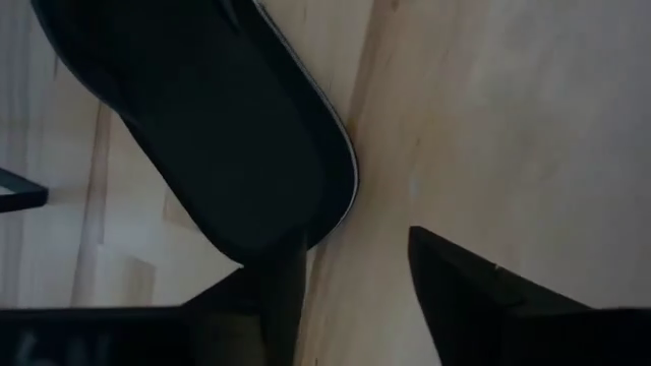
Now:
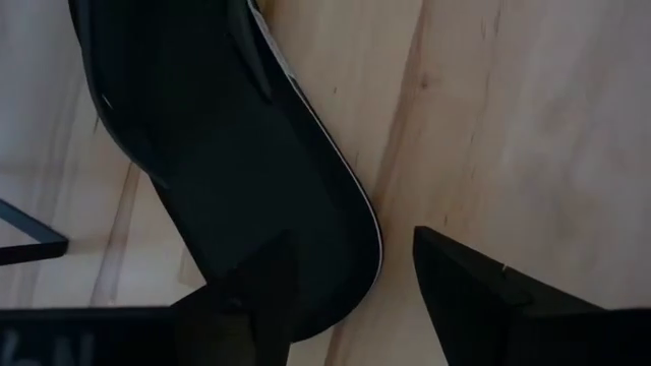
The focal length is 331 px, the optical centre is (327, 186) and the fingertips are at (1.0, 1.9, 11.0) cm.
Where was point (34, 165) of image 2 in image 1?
out of view
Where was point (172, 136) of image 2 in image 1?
[139, 76]
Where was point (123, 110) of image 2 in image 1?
[82, 48]
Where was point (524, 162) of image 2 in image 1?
[489, 83]
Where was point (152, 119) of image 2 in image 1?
[115, 58]
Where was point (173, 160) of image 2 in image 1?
[143, 101]
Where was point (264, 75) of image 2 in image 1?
[231, 4]
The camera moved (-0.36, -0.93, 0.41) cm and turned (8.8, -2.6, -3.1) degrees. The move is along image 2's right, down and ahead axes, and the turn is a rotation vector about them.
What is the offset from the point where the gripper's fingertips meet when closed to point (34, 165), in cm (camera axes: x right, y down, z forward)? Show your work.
Same point in image 1: out of view, so can't triangulate
Estimated depth ≈ 23.1 cm
Right of the camera ≈ -20.8 cm
Down from the camera ≈ -1.5 cm
Offset = (right, down, depth) − fingertips = (-20.8, -1.5, 23.1) − (1.0, 1.9, 11.0) = (-21.8, -3.4, 12.1) cm
Is that point where the fingertips would close? no
